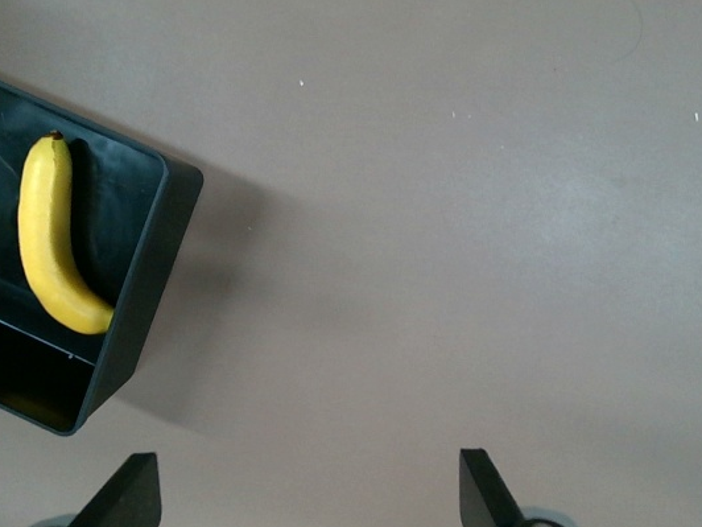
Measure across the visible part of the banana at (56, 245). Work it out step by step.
Actual size ≈ 16.5 cm
Edges: (30, 151), (80, 332)
Apparent size = √((80 − 30)² + (332 − 151)²) = 188 px
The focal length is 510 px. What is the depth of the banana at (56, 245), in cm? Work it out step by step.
Distance = focal length × actual size / apparent size = 510 × 16.5 / 188 = 44.8 cm
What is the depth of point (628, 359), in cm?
44.6
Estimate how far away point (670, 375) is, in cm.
44.4
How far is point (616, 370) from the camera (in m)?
0.449
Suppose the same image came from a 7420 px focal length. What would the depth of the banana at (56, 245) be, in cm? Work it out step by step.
Distance = focal length × actual size / apparent size = 7420 × 16.5 / 188 = 651.2 cm
